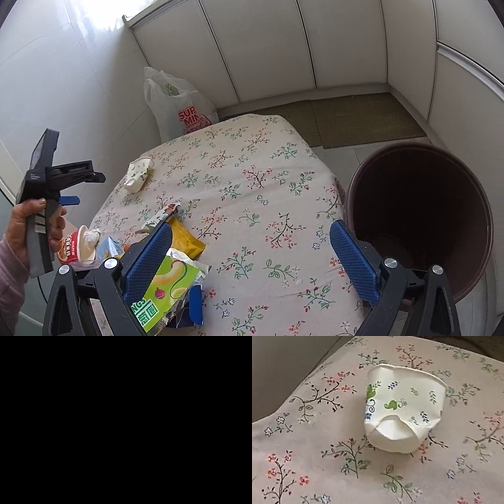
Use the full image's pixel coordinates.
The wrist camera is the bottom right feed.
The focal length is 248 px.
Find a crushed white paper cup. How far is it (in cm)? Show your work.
Pixel: (402, 409)
Endpoints: (365, 404), (441, 416)
Apparent size = √((441 - 365)² + (416 - 404)²) = 77 px
Real size ≈ 7.7 cm
Depth = focal length × real size / apparent size = 248 × 7.7 / 77 = 24.8 cm
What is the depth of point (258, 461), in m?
0.241
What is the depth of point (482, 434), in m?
0.270
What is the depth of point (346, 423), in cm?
26.7
